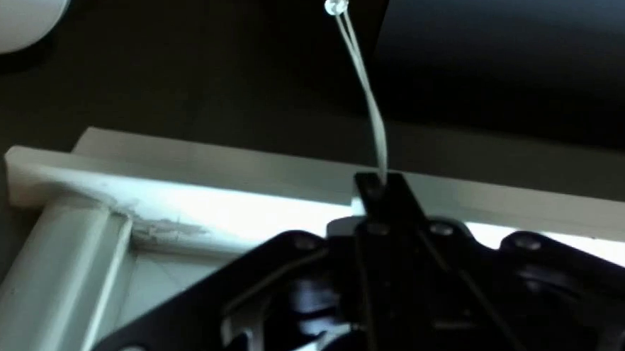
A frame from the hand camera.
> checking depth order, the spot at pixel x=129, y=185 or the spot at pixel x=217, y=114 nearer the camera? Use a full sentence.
Of the two, the spot at pixel x=129, y=185 and the spot at pixel x=217, y=114, the one nearest the camera is the spot at pixel x=129, y=185.
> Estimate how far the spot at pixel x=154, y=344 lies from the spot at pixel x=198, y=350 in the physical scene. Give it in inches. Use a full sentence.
The real-world distance between the spot at pixel x=198, y=350 and the spot at pixel x=154, y=344 is approximately 0.3in.
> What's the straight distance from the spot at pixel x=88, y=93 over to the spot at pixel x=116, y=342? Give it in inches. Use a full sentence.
As the crow flies, the spot at pixel x=88, y=93 to the spot at pixel x=116, y=342 is 15.9in.
